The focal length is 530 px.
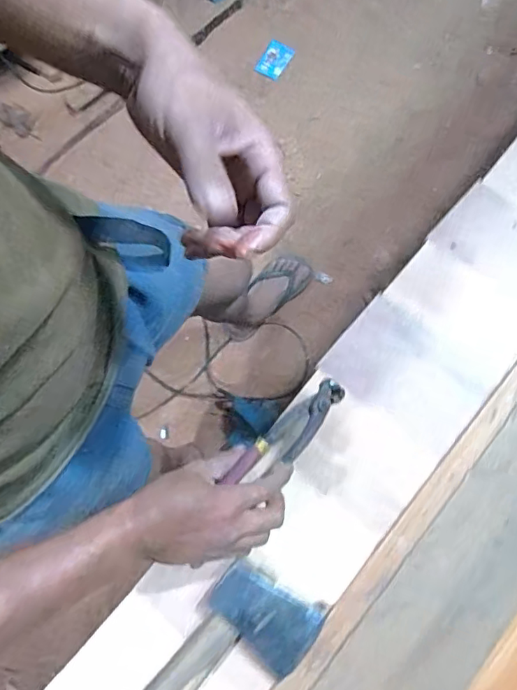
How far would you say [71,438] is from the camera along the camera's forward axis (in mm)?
516

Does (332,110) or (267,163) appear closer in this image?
(267,163)

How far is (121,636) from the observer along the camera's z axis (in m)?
0.59

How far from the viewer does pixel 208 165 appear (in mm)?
290

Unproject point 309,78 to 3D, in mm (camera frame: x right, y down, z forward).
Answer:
(167, -838, 1612)

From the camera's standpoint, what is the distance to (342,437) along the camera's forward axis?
1.964 feet

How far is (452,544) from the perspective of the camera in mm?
537

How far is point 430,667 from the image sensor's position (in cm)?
52.0

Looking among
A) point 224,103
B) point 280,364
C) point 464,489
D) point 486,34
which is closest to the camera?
point 224,103

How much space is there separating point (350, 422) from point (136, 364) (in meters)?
0.24

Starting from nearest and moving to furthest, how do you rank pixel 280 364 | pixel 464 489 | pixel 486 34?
pixel 464 489 → pixel 280 364 → pixel 486 34

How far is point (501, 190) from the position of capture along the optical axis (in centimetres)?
64.8

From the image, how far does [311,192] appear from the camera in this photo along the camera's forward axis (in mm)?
1434

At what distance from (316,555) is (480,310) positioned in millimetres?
339

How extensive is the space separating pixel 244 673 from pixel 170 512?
21.8cm

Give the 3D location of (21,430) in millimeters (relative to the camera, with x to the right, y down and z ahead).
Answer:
(-161, 59, 394)

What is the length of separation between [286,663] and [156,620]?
0.482 ft

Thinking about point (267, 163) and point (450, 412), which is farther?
point (450, 412)

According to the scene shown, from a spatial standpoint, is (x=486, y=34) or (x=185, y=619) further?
(x=486, y=34)

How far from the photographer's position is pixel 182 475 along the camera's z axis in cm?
50.0

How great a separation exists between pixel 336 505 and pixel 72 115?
4.590 ft

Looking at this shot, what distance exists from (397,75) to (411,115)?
14.5cm

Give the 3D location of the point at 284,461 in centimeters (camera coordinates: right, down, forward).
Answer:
(2.9, 11.6, 53.6)
